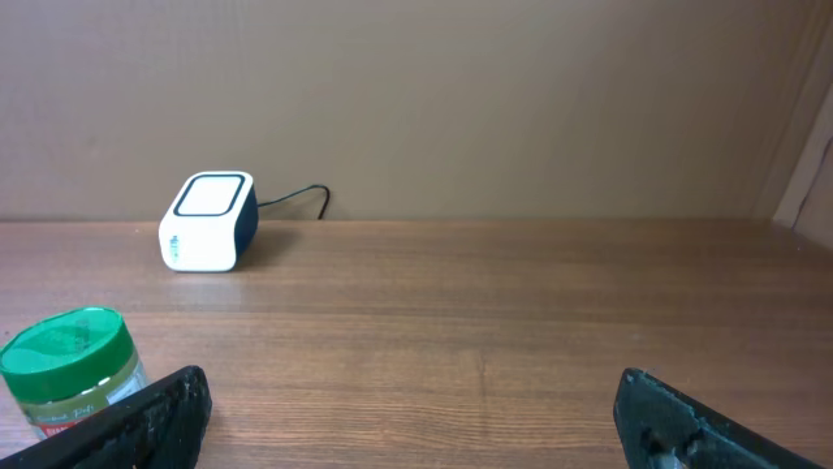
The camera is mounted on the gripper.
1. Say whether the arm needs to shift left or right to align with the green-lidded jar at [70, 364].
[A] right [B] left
B
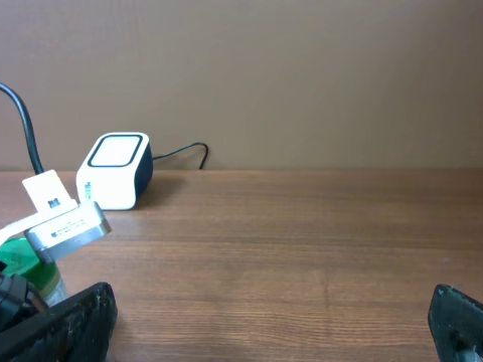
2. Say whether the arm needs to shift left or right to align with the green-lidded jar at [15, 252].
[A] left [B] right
A
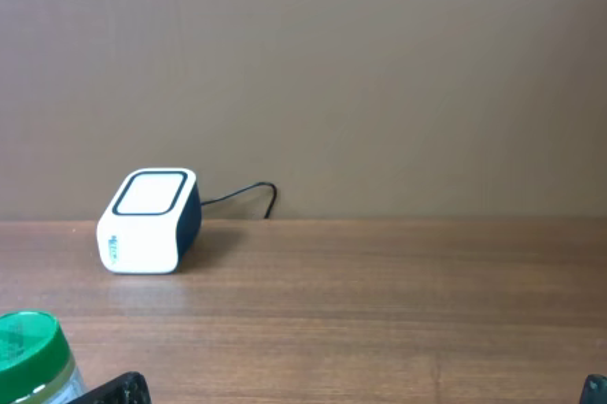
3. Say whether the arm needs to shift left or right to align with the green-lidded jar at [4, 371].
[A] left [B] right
A
